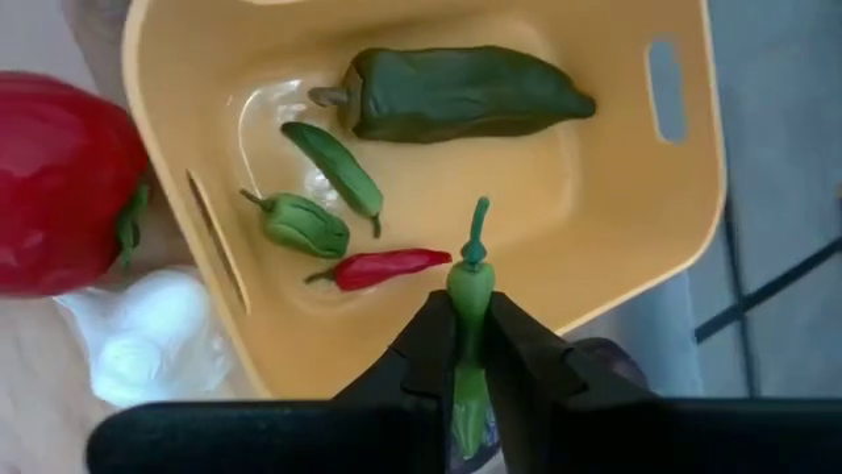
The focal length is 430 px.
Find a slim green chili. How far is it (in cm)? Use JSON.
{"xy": [336, 166], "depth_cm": 18.8}
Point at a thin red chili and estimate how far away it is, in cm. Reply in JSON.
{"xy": [383, 267], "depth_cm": 20.2}
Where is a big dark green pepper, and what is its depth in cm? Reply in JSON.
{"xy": [461, 91], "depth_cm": 18.4}
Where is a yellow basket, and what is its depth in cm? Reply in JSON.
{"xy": [658, 198], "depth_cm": 20.5}
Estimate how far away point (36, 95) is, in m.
0.116
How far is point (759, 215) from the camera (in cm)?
164.8
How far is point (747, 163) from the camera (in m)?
1.586
